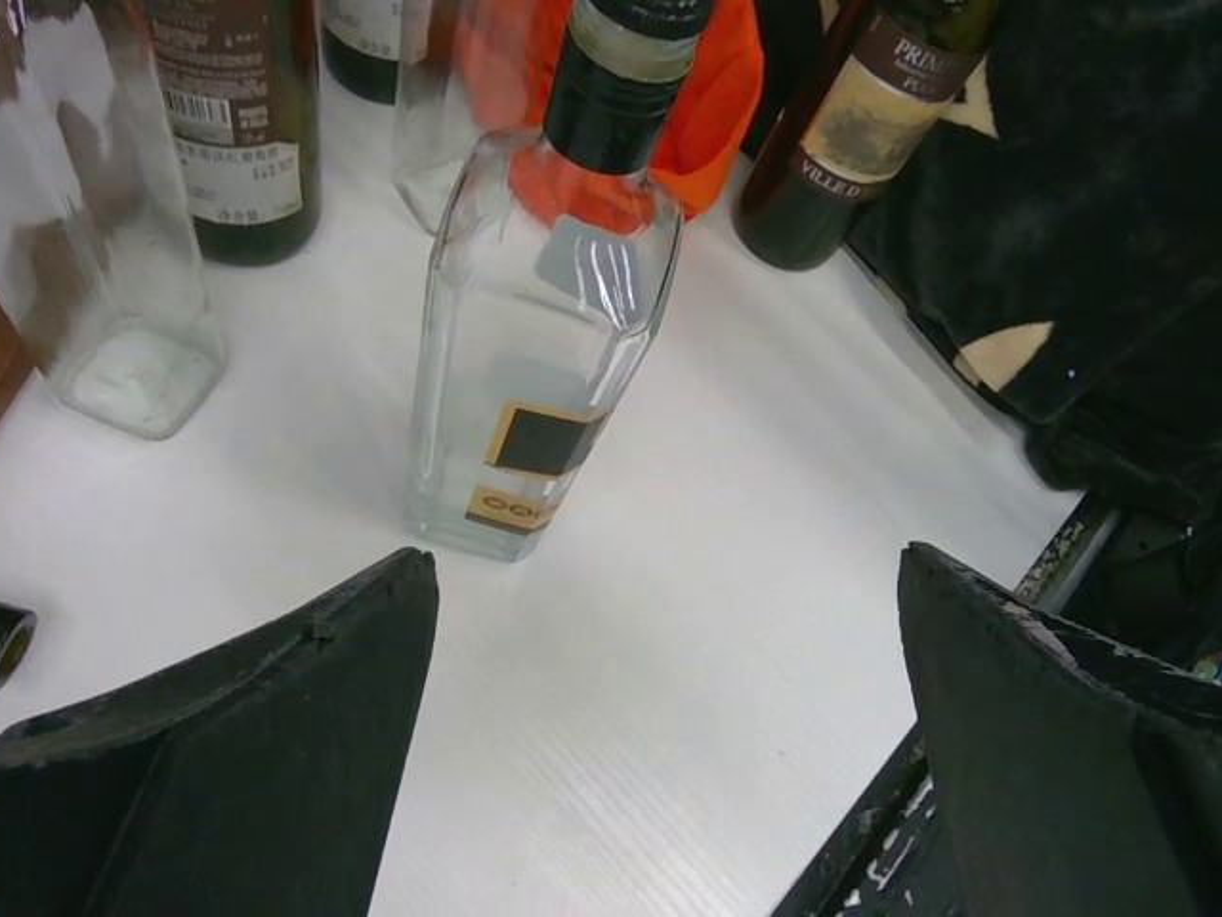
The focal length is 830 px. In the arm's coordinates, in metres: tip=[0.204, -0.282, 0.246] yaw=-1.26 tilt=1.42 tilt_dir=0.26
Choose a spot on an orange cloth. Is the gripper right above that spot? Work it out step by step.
Orange cloth: pixel (508, 37)
Going straight down, the gripper lands at: (491, 779)
Error right in the image ≈ -0.042 m, ignoring height (the point only appears right of the landing spot because of the viewpoint)
Error up in the image ≈ 0.296 m
Image right, in the arm's axes = (cos(yaw), sin(yaw)) = (cos(-1.26), sin(-1.26)) = (0.306, -0.952)
Image up, in the arm's axes = (-sin(yaw), cos(yaw)) = (0.952, 0.306)
Move = error right · image right + error up · image up = -0.042 · (0.306, -0.952) + 0.296 · (0.952, 0.306) = (0.269, 0.131) m
New position = tip + move = (0.204, -0.282) + (0.269, 0.131) = (0.473, -0.151) m
Length of the move = √(0.269² + 0.131²) = 0.299 m
Lined up (within 0.02 m)? 0.299 ≥ 0.02, so no
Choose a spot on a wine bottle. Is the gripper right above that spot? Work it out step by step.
Wine bottle: pixel (907, 46)
Going straight down, the gripper lands at: (491, 779)
Error right in the image ≈ 0.140 m
Error up in the image ≈ 0.311 m
Image right, in the arm's axes = (cos(yaw), sin(yaw)) = (cos(-1.26), sin(-1.26)) = (0.306, -0.952)
Image up, in the arm's axes = (-sin(yaw), cos(yaw)) = (0.952, 0.306)
Move = error right · image right + error up · image up = 0.140 · (0.306, -0.952) + 0.311 · (0.952, 0.306) = (0.339, -0.038) m
New position = tip + move = (0.204, -0.282) + (0.339, -0.038) = (0.543, -0.320) m
Length of the move = √(0.339² + (-0.038)²) = 0.341 m
Lined up (within 0.02 m)? 0.341 ≥ 0.02, so no
